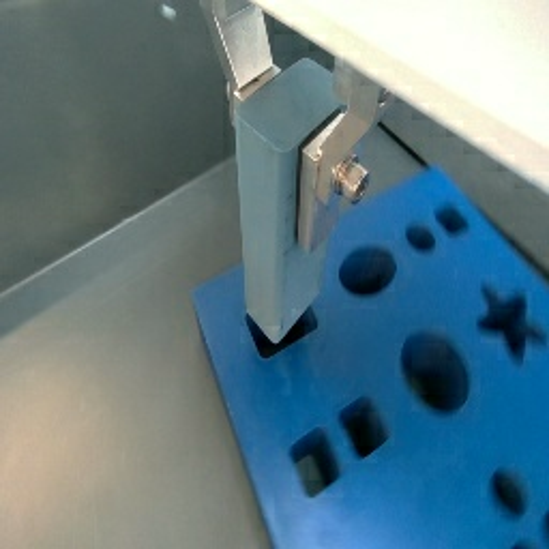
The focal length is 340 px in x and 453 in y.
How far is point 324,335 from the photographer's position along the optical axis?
0.22 meters

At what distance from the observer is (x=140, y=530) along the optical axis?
0.683 ft

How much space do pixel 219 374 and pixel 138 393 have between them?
0.08 metres

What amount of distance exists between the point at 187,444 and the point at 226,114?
0.780 ft

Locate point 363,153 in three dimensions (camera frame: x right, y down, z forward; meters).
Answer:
(0.107, -0.102, 0.375)

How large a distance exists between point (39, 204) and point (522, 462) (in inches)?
14.26

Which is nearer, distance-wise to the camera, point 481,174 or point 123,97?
point 123,97

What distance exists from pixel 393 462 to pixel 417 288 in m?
0.09

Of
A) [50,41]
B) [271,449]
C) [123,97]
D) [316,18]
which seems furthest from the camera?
[123,97]

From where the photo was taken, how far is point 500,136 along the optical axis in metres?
0.06

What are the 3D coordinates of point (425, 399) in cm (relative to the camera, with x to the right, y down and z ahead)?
(11.6, 7.0, 24.5)

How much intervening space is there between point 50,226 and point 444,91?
31.2 centimetres

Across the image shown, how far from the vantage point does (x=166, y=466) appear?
0.23m

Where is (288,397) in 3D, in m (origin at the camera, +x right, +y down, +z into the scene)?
(0.012, 0.055, 0.198)

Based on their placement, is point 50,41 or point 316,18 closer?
point 316,18

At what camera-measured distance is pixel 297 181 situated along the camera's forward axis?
0.13 metres

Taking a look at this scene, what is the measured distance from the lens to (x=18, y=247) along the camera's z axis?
10.92 inches

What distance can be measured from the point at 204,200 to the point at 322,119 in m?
0.23

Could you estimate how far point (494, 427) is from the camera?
19.3cm

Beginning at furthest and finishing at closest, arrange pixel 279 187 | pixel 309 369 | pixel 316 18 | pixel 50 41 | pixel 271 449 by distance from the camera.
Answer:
1. pixel 50 41
2. pixel 309 369
3. pixel 271 449
4. pixel 279 187
5. pixel 316 18

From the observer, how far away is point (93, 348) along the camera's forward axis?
262 mm

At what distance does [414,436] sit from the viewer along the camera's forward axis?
190mm

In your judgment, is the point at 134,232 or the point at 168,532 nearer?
the point at 168,532
